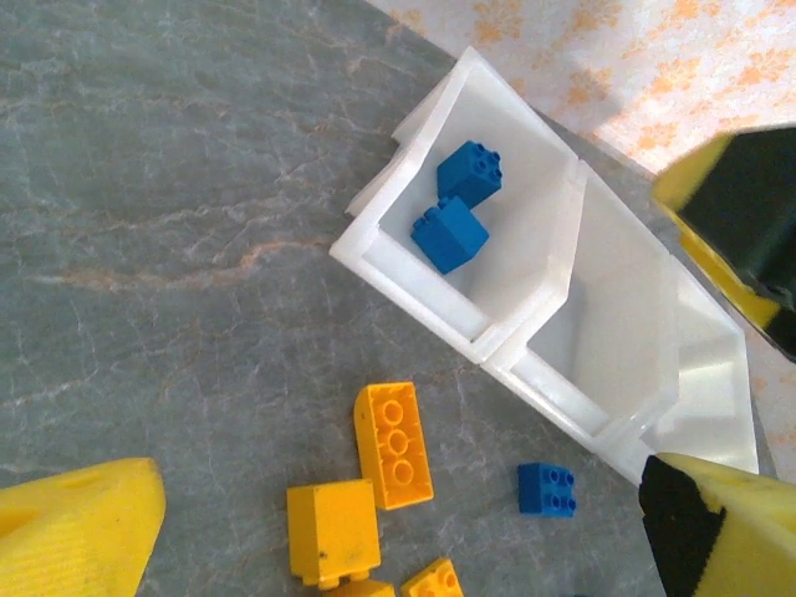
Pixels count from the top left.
> From the gripper's perspective, how far above or below its aim is the yellow brick at <440, 577>?
(A) 0.179 metres down
(B) 0.179 metres up
(A) 0.179 metres down
> Give the distance from the end effector fingertips to the blue brick at <545, 484>.
(A) 0.692 metres
(B) 0.429 metres
(C) 0.266 metres
(C) 0.266 metres
> What distance is the yellow lego at <391, 447> from the robot's fingertips?
(A) 0.175 metres
(B) 0.087 metres
(A) 0.175 metres
> Do I correct left or right to get aligned with the yellow brick at <440, 577>?
(A) left
(B) right
(B) right
> how far left or right do the fingers have to go to be in line with the blue lego at <449, 233>
(A) 0.034 metres left
(B) 0.034 metres right
(B) 0.034 metres right
> What's the forward offset of the blue lego at <449, 233> from the fingertips along the tool axis?
(A) 0.250 metres
(B) 0.130 metres
(A) 0.250 metres
